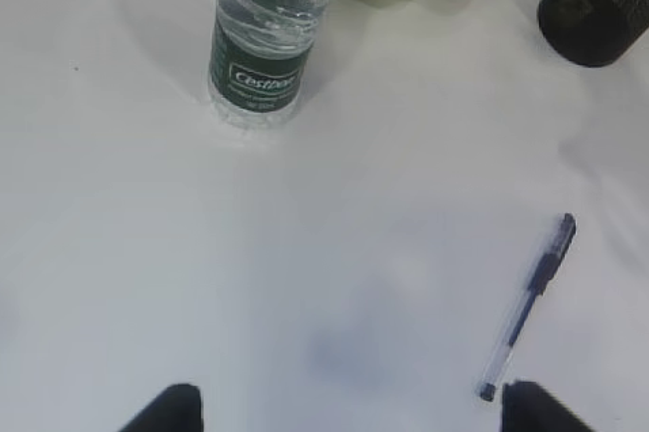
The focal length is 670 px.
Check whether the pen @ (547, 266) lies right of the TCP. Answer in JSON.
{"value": true}

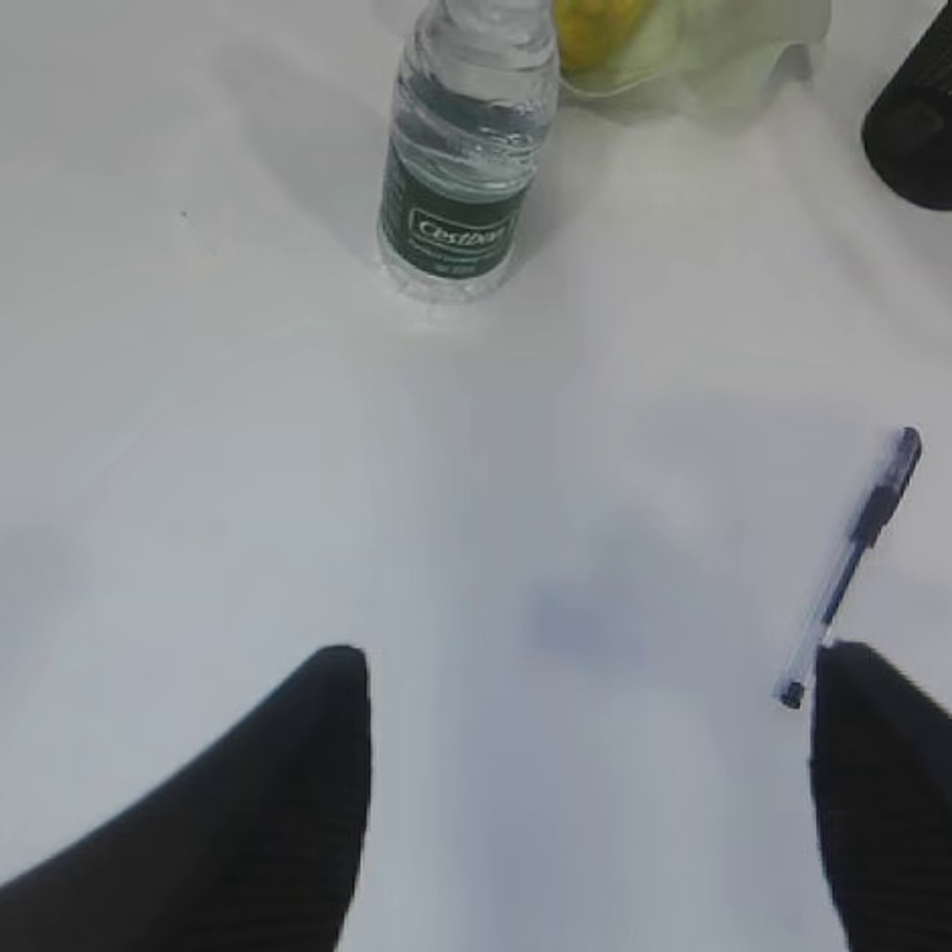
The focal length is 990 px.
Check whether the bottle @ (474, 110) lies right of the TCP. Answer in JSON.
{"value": false}

